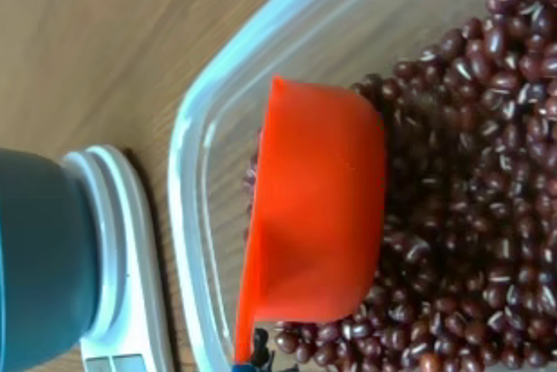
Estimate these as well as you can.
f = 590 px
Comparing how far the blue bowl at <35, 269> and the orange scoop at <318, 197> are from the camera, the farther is the blue bowl.
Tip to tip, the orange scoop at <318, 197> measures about 6 cm.
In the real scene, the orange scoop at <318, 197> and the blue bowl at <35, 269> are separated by 27 cm, point to point.
